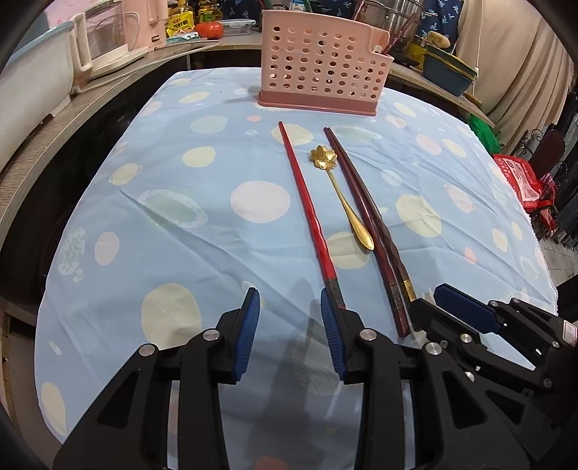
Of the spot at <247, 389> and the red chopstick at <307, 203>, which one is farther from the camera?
red chopstick at <307, 203>
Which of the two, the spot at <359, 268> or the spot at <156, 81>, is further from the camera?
spot at <156, 81>
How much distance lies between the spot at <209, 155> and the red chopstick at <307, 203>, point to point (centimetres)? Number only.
11.3
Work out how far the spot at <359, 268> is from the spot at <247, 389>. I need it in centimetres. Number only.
11.3
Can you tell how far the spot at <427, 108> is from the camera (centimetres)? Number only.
38.7
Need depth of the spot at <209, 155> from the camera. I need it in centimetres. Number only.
20.4
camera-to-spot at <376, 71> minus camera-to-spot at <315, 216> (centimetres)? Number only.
5.9
